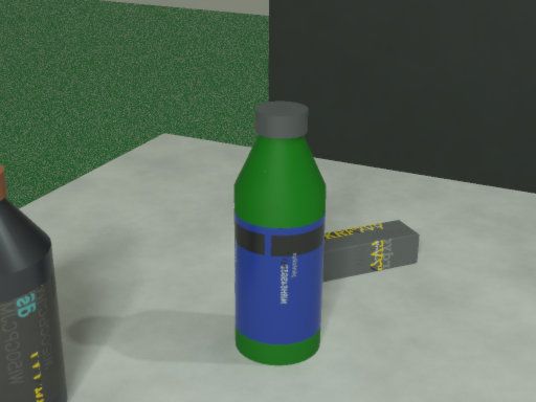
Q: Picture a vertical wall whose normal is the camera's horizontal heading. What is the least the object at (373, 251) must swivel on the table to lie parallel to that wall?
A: 23 deg
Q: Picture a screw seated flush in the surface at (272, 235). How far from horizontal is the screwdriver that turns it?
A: 0 deg
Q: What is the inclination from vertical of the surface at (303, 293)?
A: 0 deg
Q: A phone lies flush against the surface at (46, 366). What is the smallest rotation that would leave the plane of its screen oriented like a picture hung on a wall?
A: 0 deg
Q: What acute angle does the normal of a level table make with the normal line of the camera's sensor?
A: 67 deg
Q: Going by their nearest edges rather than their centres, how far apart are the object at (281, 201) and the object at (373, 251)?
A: 5.2 centimetres
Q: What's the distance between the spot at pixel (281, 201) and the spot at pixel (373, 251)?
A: 16.6 centimetres
